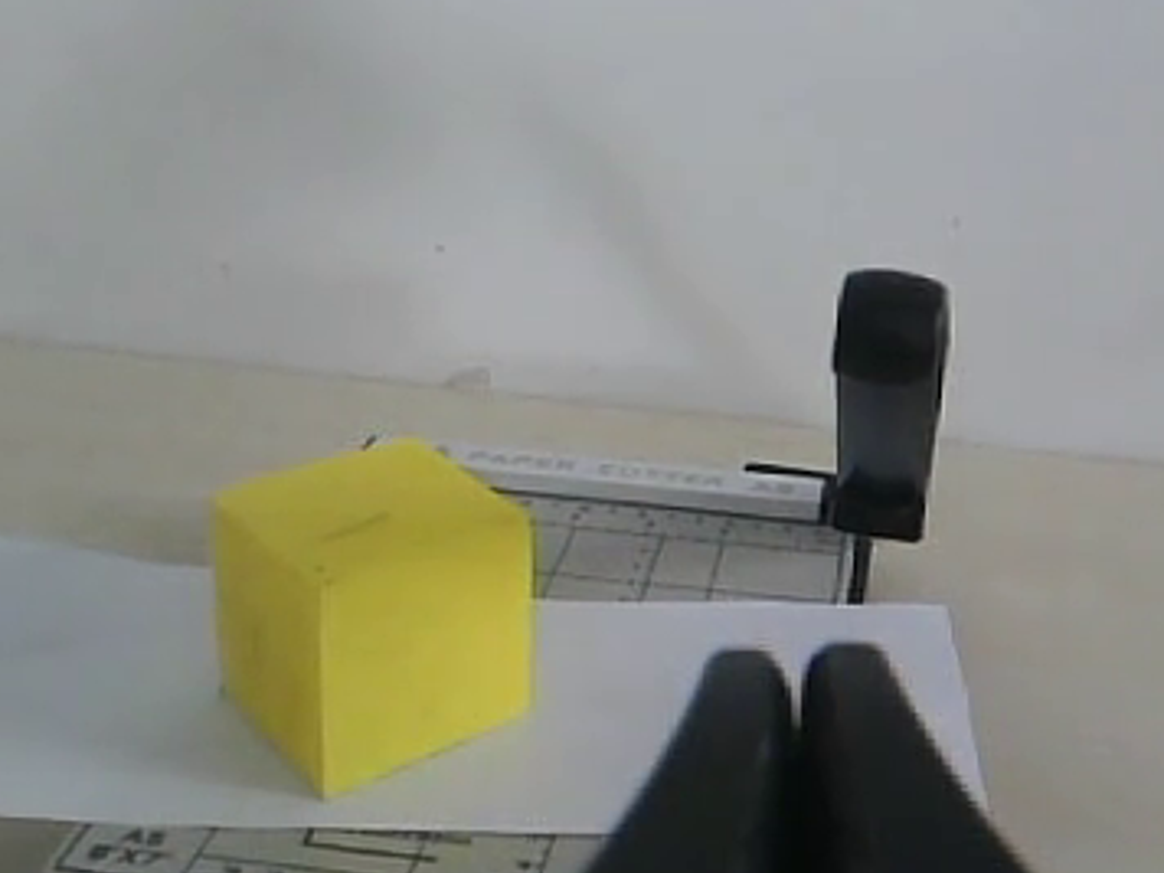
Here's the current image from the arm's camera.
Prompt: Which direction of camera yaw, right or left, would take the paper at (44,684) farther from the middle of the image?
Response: right

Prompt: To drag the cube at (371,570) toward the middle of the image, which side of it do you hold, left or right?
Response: right

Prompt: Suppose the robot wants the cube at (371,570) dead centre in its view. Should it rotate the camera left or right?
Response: left

